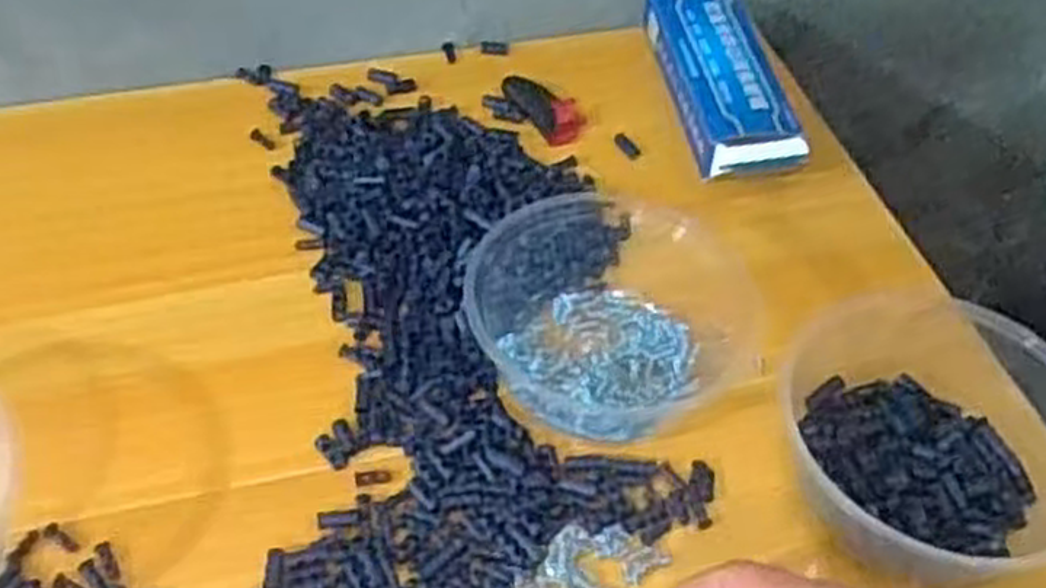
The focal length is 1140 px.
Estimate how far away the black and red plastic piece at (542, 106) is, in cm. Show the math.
Edge pixels: (509, 75), (573, 141)
Real size ≈ 5.6 cm
Size in the image = √((573 - 509)² + (141 - 75)²) = 92 px
Depth = focal length · real size / size in the image = 1140 · 5.6 / 92 = 69.4 cm
